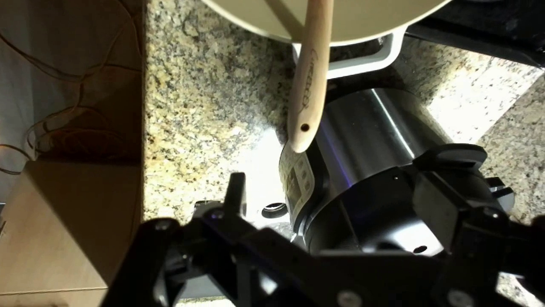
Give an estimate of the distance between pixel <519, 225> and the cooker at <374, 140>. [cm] 26.6 cm
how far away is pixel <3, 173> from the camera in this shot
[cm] 156.2 cm
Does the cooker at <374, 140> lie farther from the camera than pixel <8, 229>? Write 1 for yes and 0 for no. 0
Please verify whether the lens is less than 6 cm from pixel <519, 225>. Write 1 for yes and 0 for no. 0
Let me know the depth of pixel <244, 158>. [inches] 21.1 in
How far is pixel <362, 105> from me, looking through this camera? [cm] 41.0 cm
